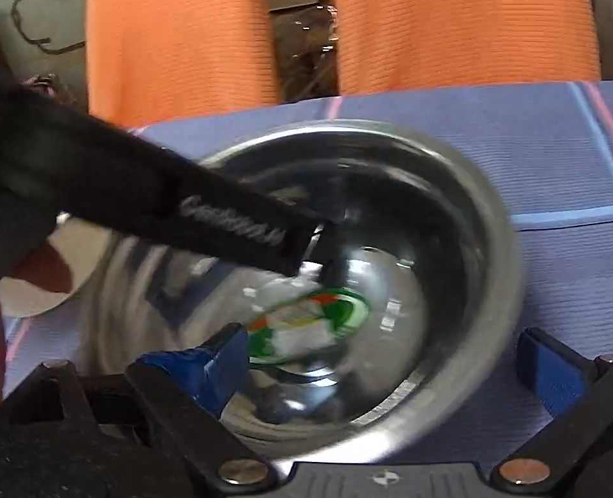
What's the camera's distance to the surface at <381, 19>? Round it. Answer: Roughly 62 centimetres.
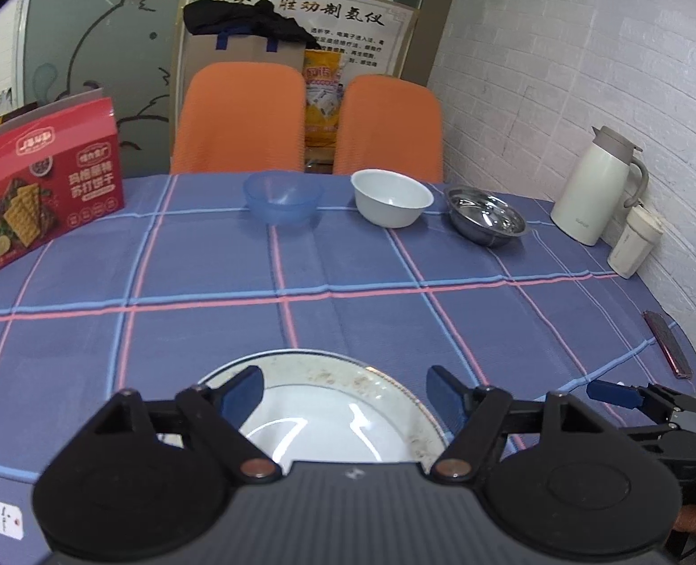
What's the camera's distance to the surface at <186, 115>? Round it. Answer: Roughly 73 centimetres.
